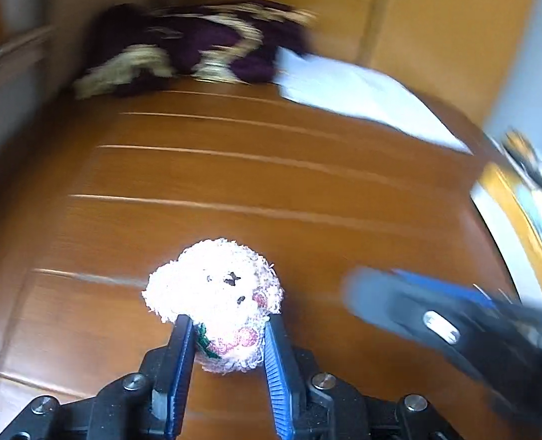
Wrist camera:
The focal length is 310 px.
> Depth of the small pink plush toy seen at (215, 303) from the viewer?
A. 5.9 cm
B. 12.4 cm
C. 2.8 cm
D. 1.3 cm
B. 12.4 cm
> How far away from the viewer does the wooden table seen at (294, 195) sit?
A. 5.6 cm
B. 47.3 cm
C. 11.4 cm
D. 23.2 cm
D. 23.2 cm
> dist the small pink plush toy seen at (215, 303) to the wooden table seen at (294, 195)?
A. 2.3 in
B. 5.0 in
B. 5.0 in
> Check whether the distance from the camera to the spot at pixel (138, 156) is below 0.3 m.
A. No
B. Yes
B. Yes
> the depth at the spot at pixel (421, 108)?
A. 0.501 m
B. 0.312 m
A. 0.501 m
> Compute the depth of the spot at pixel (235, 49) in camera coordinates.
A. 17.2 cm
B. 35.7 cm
B. 35.7 cm
